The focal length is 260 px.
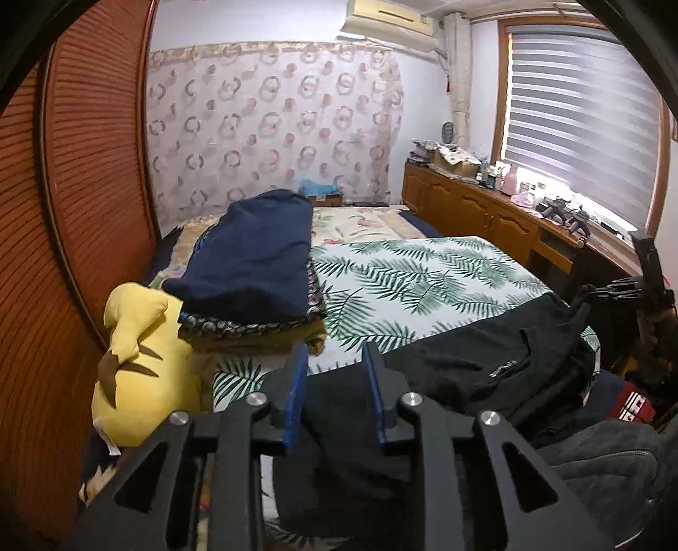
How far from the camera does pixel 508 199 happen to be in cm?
142.5

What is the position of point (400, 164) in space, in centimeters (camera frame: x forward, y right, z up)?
(233.5, 62.7, 114.9)

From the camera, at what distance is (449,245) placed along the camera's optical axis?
2.034 ft

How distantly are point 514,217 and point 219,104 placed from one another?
2.27 m

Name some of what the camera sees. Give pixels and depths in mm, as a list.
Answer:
- sideboard [479, 204]: 1584 mm
- yellow plush toy [139, 372]: 336 mm
- black garment [462, 364]: 297 mm

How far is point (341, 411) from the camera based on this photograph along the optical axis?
0.24 meters

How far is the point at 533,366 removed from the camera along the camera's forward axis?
10.31 inches

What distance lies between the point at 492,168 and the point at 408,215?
934 millimetres

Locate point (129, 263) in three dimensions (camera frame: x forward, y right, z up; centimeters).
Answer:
(79.5, -83.0, 7.0)

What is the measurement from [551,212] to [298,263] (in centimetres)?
165.3

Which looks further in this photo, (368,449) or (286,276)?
(286,276)

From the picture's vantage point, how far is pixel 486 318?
1.231ft

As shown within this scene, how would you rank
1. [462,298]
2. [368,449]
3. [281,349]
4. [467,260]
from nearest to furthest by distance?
[368,449], [281,349], [462,298], [467,260]

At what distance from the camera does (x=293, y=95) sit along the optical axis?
1.71 metres

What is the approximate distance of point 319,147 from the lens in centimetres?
202.5

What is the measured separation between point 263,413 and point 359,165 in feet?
7.87

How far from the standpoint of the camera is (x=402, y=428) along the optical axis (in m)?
0.07

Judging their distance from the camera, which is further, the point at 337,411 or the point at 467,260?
the point at 467,260
